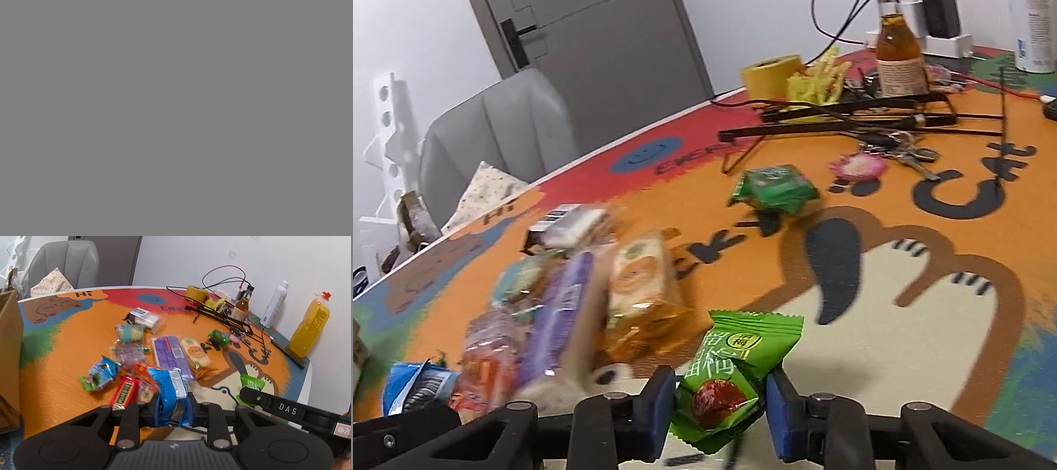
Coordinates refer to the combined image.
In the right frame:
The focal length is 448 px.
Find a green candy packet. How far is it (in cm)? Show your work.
Pixel: (737, 370)
Edge pixels: (693, 447), (760, 313)
Size in the image = sqrt((760 - 693)**2 + (447 - 313)**2) = 150 px
Physical size ~ 4.9 cm
Distance from the camera = focal length * physical size / size in the image = 448 * 4.9 / 150 = 14.6 cm
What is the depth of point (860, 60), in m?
0.631
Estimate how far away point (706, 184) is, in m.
0.394
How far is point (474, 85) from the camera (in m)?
1.624
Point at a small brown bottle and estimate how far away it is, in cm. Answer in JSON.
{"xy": [898, 48], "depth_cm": 38.5}
